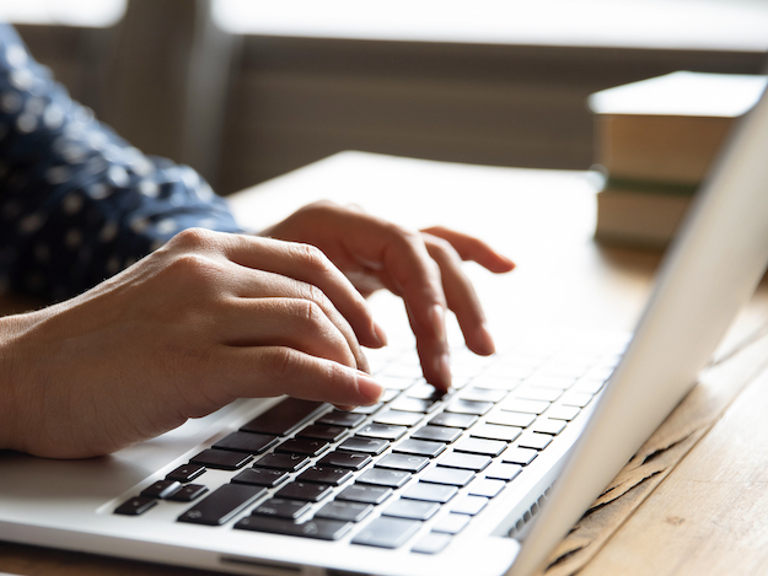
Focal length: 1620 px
Q1. Does the black keyboard key seen at (295, 527) lie beyond 200mm of the camera? True or false?
A1. true

Q2. Does the stack of book lie beyond 2200mm of the camera? True or false?
A2. false

Q3. Does the laptop keyboard lie beyond 1000mm of the camera? True or false?
A3. false

Q4. Does point (1, 101) lie beyond 500mm of the camera? True or false?
A4. true

Q5. Does point (58, 397) lie beyond 1400mm of the camera? True or false?
A5. false

Q6. Does point (275, 260) lie beyond 1300mm of the camera? True or false?
A6. false

Q7. What's the camera depth reading for point (165, 556)?
A7. 516mm

